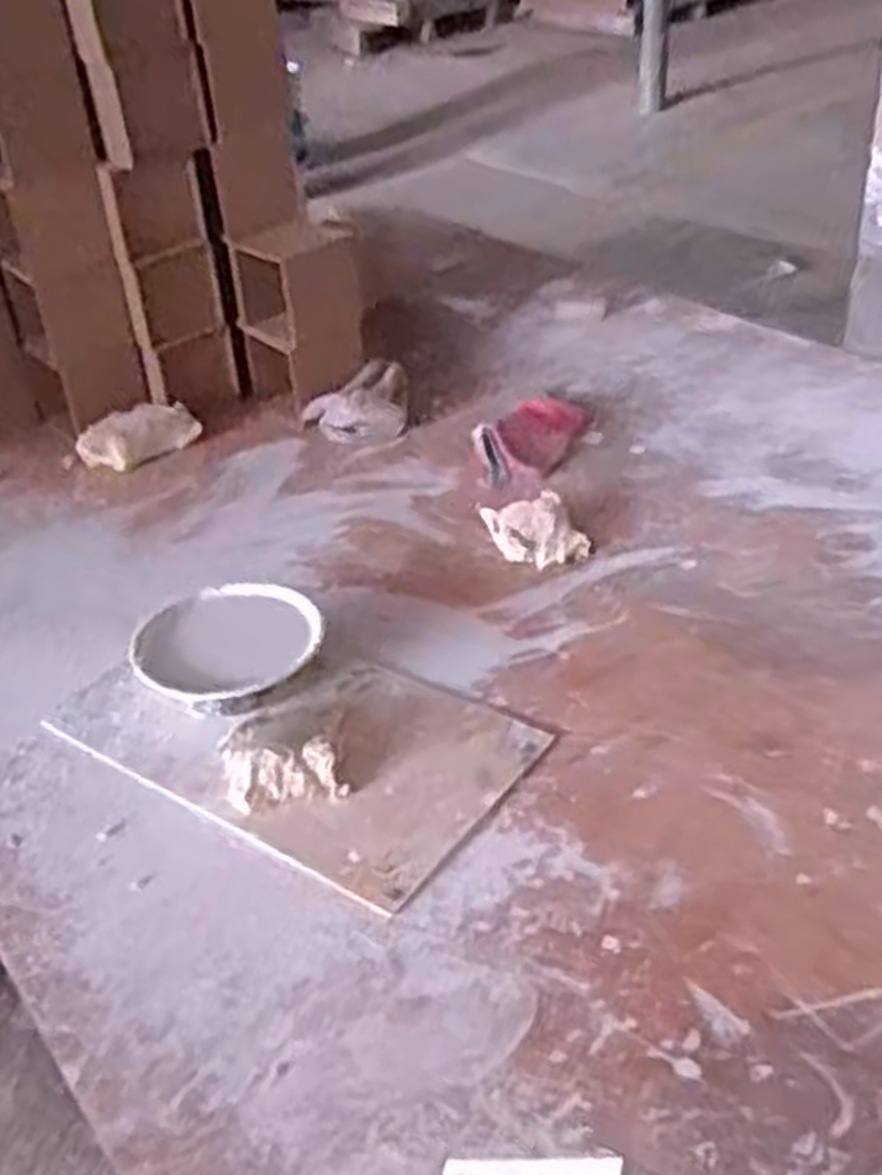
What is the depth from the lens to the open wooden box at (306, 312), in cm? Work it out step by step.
Edges: (302, 219), (302, 409)
Real size across the view: about 24.3 cm
Apparent size = 409 - 219 = 190 px
Focal length: about 1150 px
Depth = focal length * real size / apparent size = 1150 * 24.3 / 190 = 147.1 cm
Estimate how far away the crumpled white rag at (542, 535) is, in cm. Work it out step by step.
Edges: (479, 511), (593, 552)
Real size across the view: about 12.7 cm
Apparent size = sqrt((593 - 479)^2 + (552 - 511)^2) = 121 px
Depth = focal length * real size / apparent size = 1150 * 12.7 / 121 = 120.7 cm
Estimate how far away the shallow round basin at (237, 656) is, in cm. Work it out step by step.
Edges: (145, 685), (312, 602)
Real size across the view: about 17.5 cm
Apparent size = sqrt((312 - 145)^2 + (685 - 602)^2) = 186 px
Depth = focal length * real size / apparent size = 1150 * 17.5 / 186 = 108.2 cm
